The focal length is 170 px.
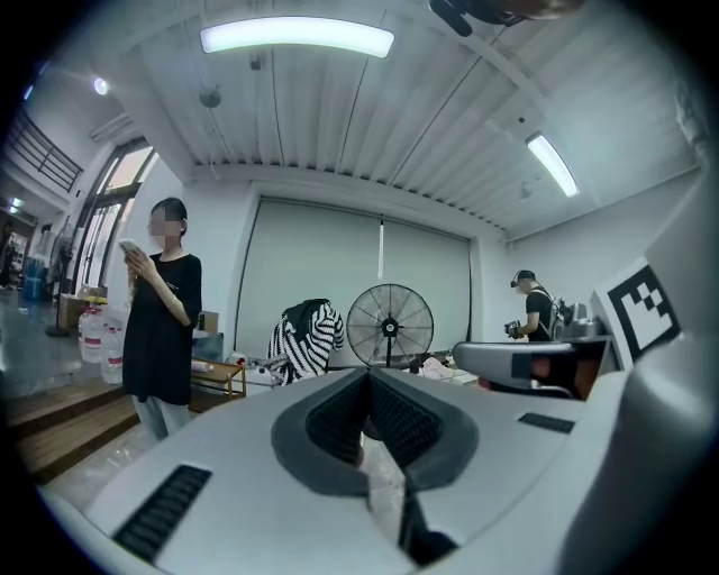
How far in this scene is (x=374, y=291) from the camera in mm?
1579

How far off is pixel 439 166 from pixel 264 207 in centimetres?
229.0

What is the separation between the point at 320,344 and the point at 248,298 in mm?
1156

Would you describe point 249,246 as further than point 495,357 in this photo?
Yes

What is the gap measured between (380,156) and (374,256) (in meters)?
1.248

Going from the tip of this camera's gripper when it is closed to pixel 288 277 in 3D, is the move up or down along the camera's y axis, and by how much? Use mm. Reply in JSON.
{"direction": "up", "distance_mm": 156}

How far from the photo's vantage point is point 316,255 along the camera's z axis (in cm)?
205.1

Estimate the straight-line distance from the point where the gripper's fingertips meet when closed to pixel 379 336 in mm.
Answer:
1490

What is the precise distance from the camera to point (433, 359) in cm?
223.5

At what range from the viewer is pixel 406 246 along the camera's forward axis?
2.406 m

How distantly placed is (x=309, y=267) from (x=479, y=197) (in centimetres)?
265.1

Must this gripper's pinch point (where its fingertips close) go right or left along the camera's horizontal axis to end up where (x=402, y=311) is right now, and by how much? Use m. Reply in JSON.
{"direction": "right", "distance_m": 0.348}

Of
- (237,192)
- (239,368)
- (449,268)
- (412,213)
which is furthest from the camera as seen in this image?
(449,268)

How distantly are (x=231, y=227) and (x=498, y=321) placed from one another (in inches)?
165.43

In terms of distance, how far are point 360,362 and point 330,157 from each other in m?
2.569

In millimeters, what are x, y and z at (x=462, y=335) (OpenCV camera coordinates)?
(1640, 799, 2494)

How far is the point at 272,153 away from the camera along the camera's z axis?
1.583 meters

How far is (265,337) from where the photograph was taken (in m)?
1.760

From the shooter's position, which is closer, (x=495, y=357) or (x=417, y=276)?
(x=495, y=357)

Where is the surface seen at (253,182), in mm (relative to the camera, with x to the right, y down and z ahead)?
(-1393, -1338, 1759)

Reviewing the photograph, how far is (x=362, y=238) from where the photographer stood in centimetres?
224.6

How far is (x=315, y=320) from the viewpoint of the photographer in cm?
133.5

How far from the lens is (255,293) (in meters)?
1.804

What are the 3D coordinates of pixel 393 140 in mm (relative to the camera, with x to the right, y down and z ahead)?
(330, -1523, 1437)

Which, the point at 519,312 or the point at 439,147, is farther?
the point at 519,312

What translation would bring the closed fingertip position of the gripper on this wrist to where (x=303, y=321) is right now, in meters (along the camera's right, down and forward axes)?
(-0.484, 0.236, 1.225)

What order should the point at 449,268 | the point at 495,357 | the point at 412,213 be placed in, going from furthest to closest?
1. the point at 449,268
2. the point at 412,213
3. the point at 495,357
